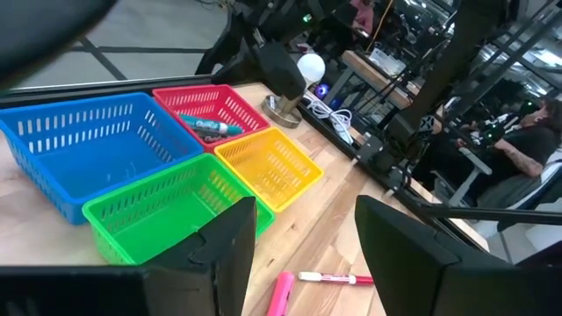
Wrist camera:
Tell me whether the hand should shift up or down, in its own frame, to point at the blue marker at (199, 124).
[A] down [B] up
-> [A]
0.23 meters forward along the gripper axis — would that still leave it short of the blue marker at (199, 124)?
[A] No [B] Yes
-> [B]
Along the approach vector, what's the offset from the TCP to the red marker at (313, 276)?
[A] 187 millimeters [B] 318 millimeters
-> [A]
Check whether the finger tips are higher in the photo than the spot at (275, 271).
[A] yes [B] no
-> [A]
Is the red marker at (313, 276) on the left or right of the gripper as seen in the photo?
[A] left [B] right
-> [B]
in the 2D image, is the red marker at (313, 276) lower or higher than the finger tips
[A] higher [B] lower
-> [B]
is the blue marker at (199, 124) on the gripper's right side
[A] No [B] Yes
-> [A]
